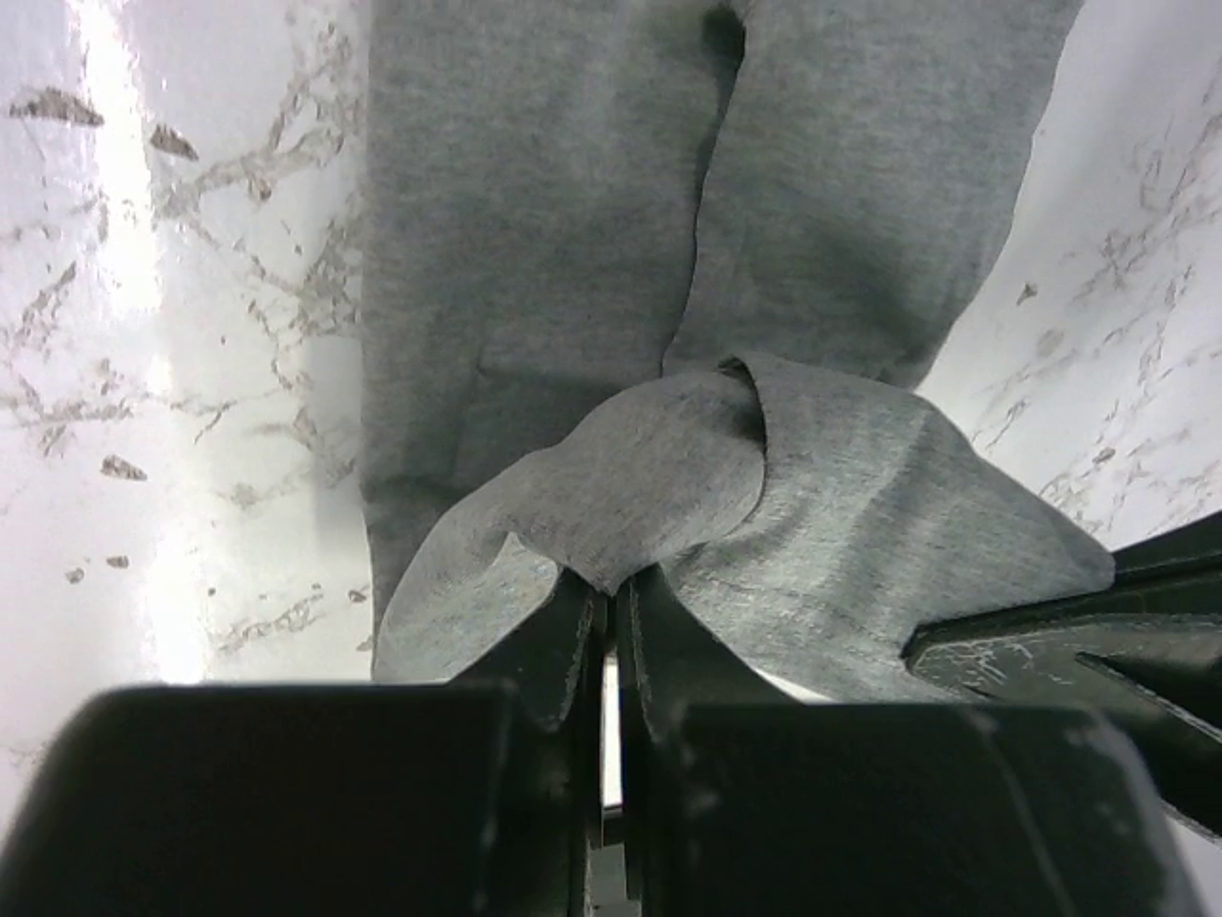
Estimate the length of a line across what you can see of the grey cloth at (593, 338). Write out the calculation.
Real span ≈ 17.8 cm
Edge pixels: (365, 338), (944, 338)
Span in pixels = 944 - 365 = 579 px
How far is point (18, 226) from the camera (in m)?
0.163
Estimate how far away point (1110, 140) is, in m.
0.247
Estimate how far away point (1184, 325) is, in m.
0.318
